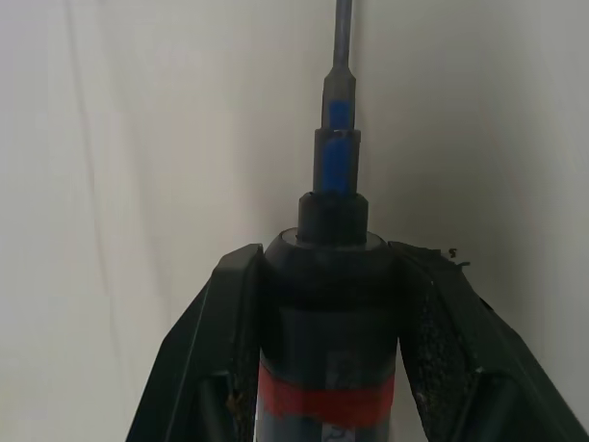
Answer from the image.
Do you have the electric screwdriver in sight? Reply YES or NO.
YES
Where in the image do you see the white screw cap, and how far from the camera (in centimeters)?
Not found
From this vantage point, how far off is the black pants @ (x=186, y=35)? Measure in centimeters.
No black pants in this image
